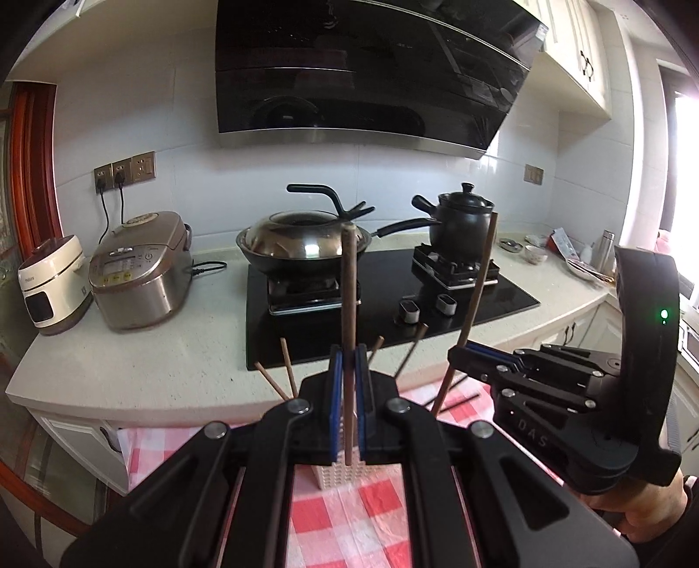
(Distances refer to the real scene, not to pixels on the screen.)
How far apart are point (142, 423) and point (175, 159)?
0.737 meters

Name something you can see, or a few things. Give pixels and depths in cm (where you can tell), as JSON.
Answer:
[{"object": "lidded wok", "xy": [301, 241], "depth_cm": 51.4}, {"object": "red-and-white checked cloth", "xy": [349, 520]}, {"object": "black hob", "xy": [306, 323], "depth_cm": 56.3}, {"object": "stone counter", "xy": [144, 358], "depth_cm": 42.9}, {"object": "white slotted basket", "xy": [338, 473], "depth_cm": 30.8}, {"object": "brown chopstick", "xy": [347, 297]}]

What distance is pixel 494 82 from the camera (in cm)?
55.9

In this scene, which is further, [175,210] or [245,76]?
[175,210]

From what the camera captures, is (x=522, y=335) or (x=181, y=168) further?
(x=181, y=168)

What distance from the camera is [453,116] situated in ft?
2.234

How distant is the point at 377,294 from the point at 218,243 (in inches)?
22.04

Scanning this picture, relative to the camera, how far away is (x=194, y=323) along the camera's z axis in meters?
0.548

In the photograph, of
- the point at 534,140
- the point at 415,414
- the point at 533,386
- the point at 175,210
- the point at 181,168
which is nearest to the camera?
the point at 415,414

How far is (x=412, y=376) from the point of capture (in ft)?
1.534

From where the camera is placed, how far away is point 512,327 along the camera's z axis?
574 millimetres

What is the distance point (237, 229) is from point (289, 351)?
0.532 meters

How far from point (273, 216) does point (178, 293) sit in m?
0.300

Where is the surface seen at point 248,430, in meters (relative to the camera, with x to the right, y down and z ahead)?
(-0.030, 0.043, 0.070)

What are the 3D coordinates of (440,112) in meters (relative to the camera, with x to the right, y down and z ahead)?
(0.281, -0.537, 0.662)

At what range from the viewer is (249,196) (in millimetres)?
791

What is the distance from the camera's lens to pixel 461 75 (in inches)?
21.46

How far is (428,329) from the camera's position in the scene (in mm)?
558
